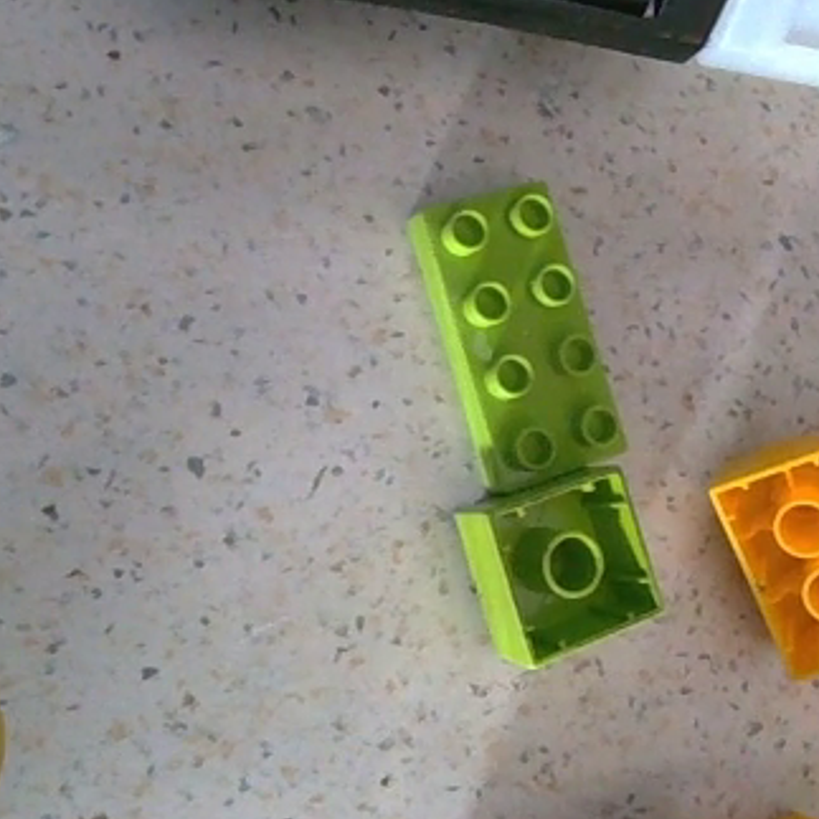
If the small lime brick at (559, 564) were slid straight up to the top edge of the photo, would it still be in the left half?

no

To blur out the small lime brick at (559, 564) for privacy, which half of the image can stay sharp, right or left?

left

